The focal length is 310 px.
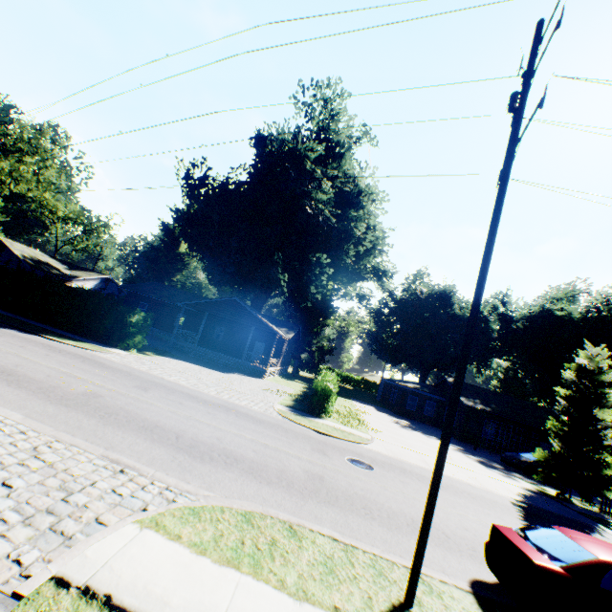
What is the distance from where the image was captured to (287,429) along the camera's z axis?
45.4 ft

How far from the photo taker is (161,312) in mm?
36219

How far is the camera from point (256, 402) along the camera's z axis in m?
17.5

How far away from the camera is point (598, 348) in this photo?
711 inches

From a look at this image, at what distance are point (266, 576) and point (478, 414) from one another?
1206 inches

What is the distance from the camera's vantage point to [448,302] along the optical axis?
52.2 meters

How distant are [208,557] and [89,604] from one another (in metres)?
1.65

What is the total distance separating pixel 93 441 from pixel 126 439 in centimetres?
81

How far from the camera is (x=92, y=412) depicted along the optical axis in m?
9.03

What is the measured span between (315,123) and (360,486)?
1327 inches

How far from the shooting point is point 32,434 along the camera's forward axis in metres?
6.80

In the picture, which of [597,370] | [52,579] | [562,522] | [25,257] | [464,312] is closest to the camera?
[52,579]

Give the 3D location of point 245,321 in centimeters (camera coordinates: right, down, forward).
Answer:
(-596, 155, 3002)

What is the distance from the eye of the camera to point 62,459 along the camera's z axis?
6.21 meters

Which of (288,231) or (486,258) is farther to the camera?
(288,231)

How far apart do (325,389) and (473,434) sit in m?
19.4

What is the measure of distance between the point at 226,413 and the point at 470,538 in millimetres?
9599

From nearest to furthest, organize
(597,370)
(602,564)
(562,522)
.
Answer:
(602,564) → (562,522) → (597,370)

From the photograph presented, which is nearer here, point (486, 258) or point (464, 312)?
point (486, 258)

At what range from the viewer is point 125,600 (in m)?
3.68

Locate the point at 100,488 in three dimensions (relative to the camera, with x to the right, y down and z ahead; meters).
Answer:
(-3.81, 3.38, 5.68)

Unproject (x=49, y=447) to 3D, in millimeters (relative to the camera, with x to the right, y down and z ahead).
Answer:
(-5460, 3000, 6508)
